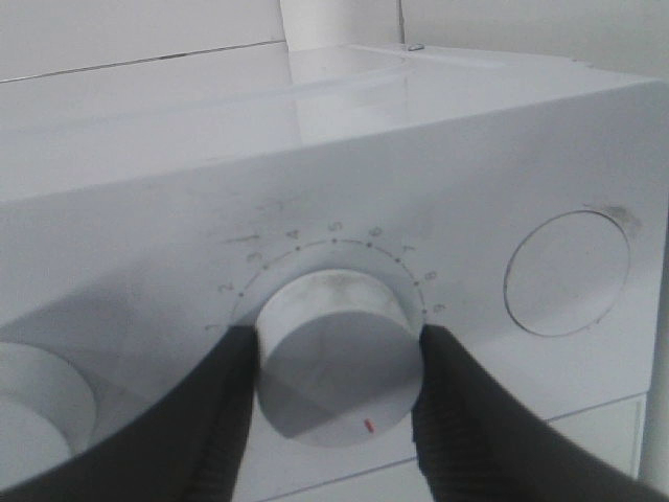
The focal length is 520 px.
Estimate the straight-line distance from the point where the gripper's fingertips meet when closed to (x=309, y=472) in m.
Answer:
0.039

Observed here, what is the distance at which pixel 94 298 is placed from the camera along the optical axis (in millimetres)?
111

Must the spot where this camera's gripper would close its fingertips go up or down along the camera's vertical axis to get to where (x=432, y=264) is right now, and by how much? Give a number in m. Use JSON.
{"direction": "up", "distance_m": 0.024}

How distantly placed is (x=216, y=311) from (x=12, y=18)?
68.2 cm

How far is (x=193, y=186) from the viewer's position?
10.7 centimetres

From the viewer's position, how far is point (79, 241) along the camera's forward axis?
10.7 cm

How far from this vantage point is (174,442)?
7.2 centimetres

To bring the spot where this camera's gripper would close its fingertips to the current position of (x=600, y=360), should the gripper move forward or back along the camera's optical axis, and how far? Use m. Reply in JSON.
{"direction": "forward", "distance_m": 0.025}

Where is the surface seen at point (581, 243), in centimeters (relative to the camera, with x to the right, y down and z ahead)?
(6.1, 0.3, 13.0)

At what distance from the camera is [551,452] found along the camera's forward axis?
7.5cm

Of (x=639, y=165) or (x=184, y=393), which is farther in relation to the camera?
(x=639, y=165)

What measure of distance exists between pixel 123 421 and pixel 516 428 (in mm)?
89

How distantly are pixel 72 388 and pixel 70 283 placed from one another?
21 mm

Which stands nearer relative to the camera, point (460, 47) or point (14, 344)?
point (14, 344)

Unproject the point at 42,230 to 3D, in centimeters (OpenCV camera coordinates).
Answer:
(-5.8, 0.0, 10.5)

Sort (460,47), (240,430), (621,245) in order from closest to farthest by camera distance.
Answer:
(240,430) < (621,245) < (460,47)

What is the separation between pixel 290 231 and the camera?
0.114 meters

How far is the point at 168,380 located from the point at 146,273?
27 mm

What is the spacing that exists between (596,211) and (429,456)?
0.071 metres

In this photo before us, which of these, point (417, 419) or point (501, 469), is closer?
point (501, 469)

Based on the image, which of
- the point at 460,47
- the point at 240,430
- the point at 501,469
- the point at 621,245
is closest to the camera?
the point at 501,469

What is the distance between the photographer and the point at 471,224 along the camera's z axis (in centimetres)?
12.2

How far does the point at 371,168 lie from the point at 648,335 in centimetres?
9.5

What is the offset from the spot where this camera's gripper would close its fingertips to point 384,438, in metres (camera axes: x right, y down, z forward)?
(0.013, 0.024, 0.021)

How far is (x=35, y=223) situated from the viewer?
0.341 ft

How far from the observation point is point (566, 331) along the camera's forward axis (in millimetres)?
139

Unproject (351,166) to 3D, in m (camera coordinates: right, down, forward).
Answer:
(0.004, -0.014, 0.112)
